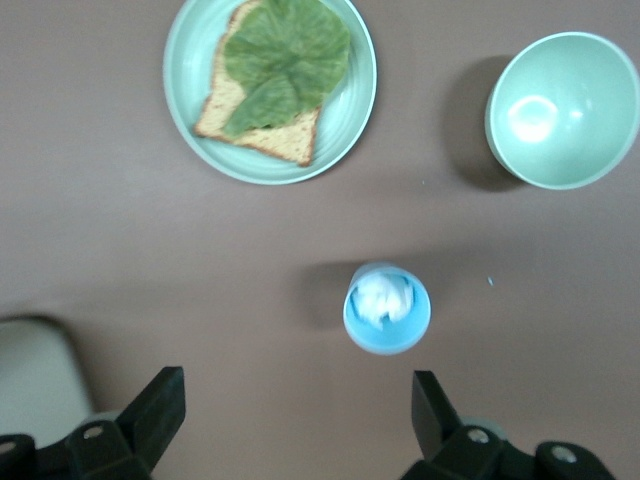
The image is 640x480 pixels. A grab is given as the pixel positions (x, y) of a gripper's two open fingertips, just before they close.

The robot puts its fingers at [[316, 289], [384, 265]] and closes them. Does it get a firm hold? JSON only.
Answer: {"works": false, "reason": "finger_hits_object"}

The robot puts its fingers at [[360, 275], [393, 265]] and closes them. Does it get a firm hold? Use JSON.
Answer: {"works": false, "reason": "too_narrow"}

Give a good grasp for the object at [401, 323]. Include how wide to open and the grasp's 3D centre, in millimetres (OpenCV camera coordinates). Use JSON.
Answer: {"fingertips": [[341, 320], [422, 281]], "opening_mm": 90, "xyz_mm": [59, 57, 391]}

